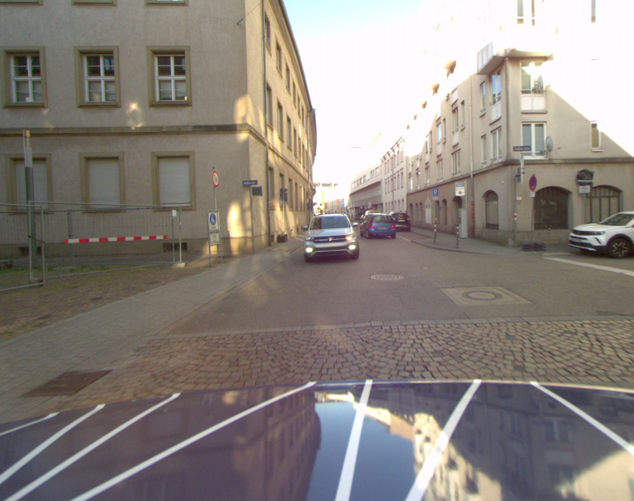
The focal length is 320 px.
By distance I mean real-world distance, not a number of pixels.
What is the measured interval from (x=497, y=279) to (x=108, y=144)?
1506cm

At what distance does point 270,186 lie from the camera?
17417 mm

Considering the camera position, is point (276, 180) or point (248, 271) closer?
point (248, 271)

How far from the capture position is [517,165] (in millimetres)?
11772

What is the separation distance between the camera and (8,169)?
14634mm

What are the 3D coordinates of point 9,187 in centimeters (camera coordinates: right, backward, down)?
(-1189, -1473, -261)

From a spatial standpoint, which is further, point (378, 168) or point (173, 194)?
point (378, 168)

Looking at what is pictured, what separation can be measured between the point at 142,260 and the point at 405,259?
34.1 feet

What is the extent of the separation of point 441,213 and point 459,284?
1624 cm

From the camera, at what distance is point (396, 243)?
16616 mm

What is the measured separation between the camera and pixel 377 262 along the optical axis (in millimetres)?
10463

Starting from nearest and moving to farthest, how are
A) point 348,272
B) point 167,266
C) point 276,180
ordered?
point 348,272 → point 167,266 → point 276,180

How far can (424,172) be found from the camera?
85.1ft

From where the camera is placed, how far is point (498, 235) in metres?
13.3

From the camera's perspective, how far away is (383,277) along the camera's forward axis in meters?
8.20

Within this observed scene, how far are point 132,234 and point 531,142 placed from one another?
16.9 metres

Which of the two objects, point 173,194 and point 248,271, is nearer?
point 248,271

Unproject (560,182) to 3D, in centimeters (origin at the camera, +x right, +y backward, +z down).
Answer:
(1017, -1173, -280)

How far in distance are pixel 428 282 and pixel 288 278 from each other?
3728 mm

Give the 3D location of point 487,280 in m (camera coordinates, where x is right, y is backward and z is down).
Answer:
(4.06, -7.12, 0.72)

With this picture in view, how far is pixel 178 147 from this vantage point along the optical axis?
13.6 m

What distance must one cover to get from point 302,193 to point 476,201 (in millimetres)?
16616

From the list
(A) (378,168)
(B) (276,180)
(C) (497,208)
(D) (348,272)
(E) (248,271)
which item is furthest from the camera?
(A) (378,168)
